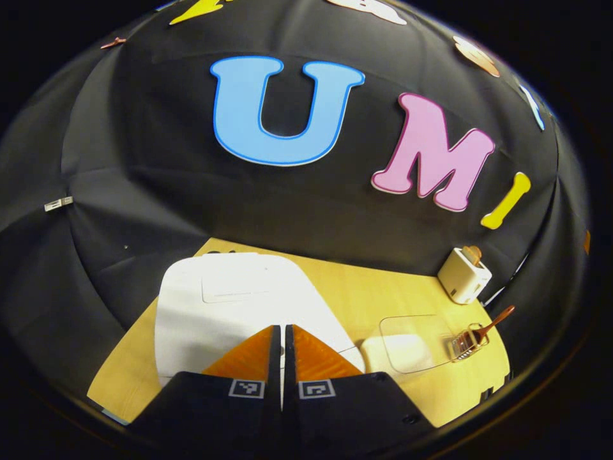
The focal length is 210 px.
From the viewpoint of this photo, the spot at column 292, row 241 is 63 centimeters away.
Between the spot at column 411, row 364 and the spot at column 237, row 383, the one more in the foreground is the spot at column 237, row 383.
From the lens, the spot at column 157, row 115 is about 34 centimeters away.
